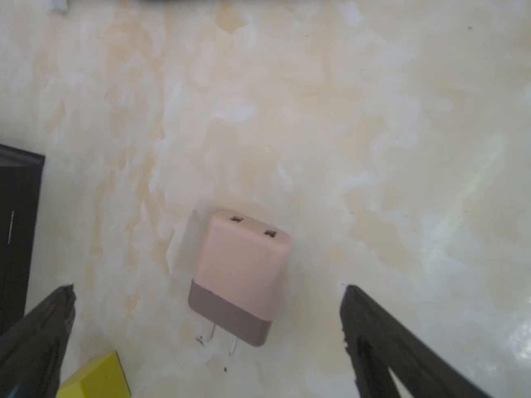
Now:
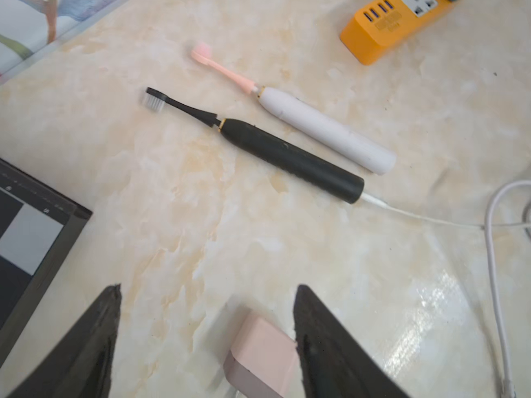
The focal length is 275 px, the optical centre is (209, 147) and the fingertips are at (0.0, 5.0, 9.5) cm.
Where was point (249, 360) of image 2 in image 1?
[206, 278]
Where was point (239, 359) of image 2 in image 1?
[197, 278]
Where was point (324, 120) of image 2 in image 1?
out of view
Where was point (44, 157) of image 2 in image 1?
out of view
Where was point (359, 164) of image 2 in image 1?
out of view
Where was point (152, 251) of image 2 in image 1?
[104, 175]
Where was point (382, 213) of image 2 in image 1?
out of view
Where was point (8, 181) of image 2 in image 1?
out of view
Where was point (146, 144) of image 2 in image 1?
[68, 56]
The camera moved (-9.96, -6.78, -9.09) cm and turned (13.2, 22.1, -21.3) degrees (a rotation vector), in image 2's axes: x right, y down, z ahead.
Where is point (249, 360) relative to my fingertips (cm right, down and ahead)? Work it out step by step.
Match in image 1: (206, 278)
Lens distortion: small
Without the rotation = (206, 278) rotated by (-13.2, -22.1, 21.3) degrees = (6, 355)
Parallax in x = 6 - 249 = -243 px
Pixels from centre = 6 - 209 = -203 px
Depth = (focal length * move right - pixels from centre * move ahead) / parallax = (275 * (-9.96) - (-203) * (-9.09)) / (-243) = (-2739 - 1845.27) / (-243) = -4584.27 / (-243) = 18.9 cm
Right of the camera ≈ 2.8 cm
Down from the camera ≈ 13.8 cm
From the fingertips = (right, down, depth) - fingertips = (2.8, 13.8, 18.9) - (0.0, 5.0, 9.5) = (2.8, 8.8, 9.4) cm
Between the fingers? no
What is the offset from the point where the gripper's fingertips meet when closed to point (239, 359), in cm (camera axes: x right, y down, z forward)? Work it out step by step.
Match in image 1: (197, 278)
Lens distortion: small
Without the rotation = (197, 278) rotated by (-13.2, -22.1, 21.3) degrees = (-7, 353)
Parallax in x = -7 - 239 = -246 px
Pixels from centre = -7 - 209 = -216 px
Depth = (focal length * move right - pixels from centre * move ahead) / parallax = (275 * (-9.96) - (-216) * (-9.09)) / (-246) = (-2739 - 1963.44) / (-246) = -4702.44 / (-246) = 19.1 cm
Right of the camera ≈ 2.1 cm
Down from the camera ≈ 13.8 cm
From the fingertips = (right, down, depth) - fingertips = (2.1, 13.8, 19.1) - (0.0, 5.0, 9.5) = (2.1, 8.8, 9.6) cm
Between the fingers? no
